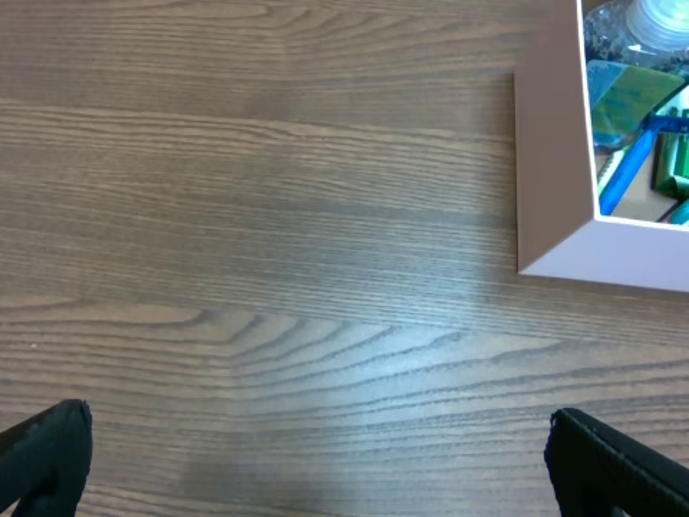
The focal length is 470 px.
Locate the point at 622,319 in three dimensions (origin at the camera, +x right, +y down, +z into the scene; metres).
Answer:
(0.196, 0.043, 0.337)

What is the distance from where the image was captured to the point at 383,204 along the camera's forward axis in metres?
0.359

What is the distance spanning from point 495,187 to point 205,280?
0.232 m

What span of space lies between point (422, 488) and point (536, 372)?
0.358 feet

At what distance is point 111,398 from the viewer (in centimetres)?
30.4

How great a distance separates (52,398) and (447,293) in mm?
280

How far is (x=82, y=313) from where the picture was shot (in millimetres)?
321

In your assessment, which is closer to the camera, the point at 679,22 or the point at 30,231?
the point at 679,22

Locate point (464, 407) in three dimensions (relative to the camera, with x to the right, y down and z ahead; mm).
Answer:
(79, 99, 313)

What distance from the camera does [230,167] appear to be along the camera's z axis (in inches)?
14.32

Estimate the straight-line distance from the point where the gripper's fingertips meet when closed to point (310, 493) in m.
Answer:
0.228

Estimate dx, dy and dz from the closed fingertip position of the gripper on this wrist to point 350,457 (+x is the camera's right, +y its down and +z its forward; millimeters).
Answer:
(9, 94, 204)

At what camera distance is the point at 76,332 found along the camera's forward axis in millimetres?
316

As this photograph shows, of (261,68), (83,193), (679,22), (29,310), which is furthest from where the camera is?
(261,68)

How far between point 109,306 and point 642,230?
1.107 feet

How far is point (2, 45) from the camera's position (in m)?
0.394

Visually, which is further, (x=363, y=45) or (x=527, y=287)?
(x=363, y=45)

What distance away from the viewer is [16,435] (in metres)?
0.072

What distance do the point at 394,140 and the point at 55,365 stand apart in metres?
0.300

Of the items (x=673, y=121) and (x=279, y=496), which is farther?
(x=673, y=121)

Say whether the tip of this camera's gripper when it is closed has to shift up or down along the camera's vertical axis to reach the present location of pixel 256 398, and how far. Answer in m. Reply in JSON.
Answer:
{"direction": "down", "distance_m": 0.060}

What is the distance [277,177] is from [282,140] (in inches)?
1.33

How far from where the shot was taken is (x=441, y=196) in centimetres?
36.4

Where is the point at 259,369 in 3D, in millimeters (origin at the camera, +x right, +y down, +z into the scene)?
(-58, 76, 314)

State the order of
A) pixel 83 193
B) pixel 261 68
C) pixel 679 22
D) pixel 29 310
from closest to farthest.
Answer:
pixel 679 22 → pixel 29 310 → pixel 83 193 → pixel 261 68

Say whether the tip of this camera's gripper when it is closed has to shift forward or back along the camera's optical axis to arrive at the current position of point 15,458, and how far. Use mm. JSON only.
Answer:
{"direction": "back", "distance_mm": 25}

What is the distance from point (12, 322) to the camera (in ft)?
1.038
